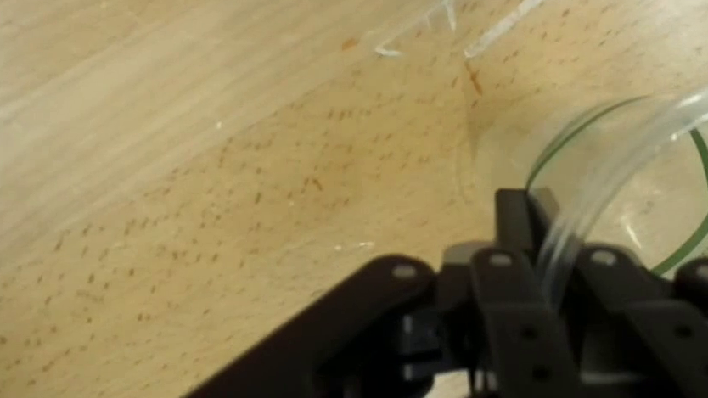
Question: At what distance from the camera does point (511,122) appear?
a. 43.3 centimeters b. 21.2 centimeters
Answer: b.

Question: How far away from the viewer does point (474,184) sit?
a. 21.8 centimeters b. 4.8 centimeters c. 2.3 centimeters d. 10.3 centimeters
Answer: a.

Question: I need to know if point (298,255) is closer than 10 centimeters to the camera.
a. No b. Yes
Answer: a.

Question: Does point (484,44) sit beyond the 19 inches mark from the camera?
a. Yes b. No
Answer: b.

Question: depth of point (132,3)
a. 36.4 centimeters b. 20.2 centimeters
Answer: b.

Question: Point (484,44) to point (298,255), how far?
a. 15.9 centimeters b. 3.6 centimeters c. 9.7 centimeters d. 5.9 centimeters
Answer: c.

